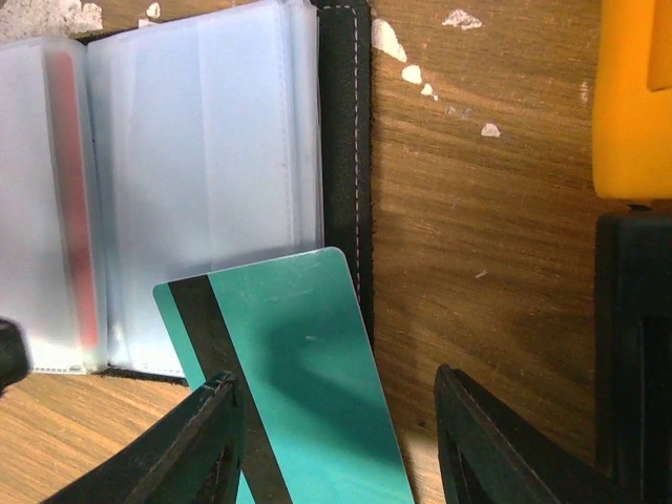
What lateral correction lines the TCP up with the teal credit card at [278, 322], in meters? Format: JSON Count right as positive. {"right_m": -0.015}
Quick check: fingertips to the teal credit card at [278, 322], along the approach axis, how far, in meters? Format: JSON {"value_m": 0.011}
